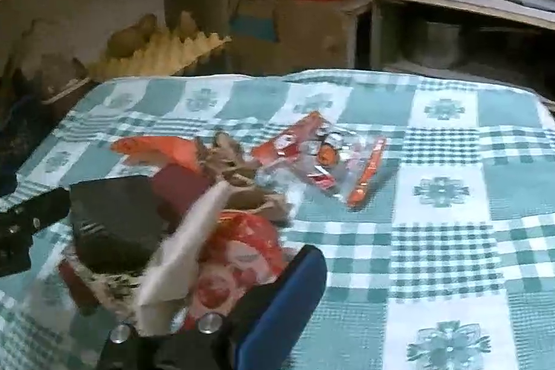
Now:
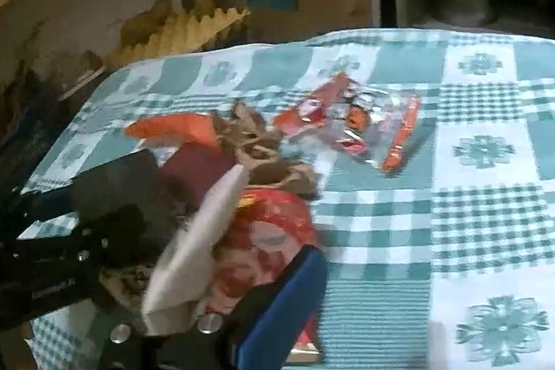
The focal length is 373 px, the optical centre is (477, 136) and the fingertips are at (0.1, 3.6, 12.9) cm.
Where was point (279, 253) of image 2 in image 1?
[252, 269]
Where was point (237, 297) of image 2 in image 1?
[214, 306]
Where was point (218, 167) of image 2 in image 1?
[201, 184]
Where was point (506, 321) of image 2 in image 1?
[453, 343]
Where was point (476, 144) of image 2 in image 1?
[435, 185]
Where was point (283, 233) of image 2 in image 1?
[256, 252]
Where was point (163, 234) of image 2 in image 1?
[148, 246]
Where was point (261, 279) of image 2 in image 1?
[234, 293]
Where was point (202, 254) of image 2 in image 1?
[187, 266]
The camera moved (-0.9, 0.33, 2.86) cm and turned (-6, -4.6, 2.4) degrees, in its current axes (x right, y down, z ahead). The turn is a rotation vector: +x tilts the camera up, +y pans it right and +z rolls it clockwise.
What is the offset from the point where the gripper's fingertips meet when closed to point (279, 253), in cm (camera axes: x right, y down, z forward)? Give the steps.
Match in image 1: (252, 269)
Lens distortion: too large to triangulate
Depth by eye ~ 17.8 cm
Right of the camera ~ -10.9 cm
Down from the camera ~ 6.5 cm
Offset = (right, down, depth) - fingertips = (-10.9, 6.5, 17.8) - (0.1, 3.6, 12.9) = (-11.0, 2.9, 4.9) cm
Between the fingers? no
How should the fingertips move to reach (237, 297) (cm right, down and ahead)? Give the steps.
Match in image 1: (214, 306)
Lens distortion: too large to triangulate
Depth by eye ~ 15.2 cm
Right of the camera ~ -12.6 cm
Down from the camera ~ 8.4 cm
Offset = (right, down, depth) - fingertips = (-12.6, 8.4, 15.2) - (0.1, 3.6, 12.9) = (-12.7, 4.8, 2.3) cm
Between the fingers? no
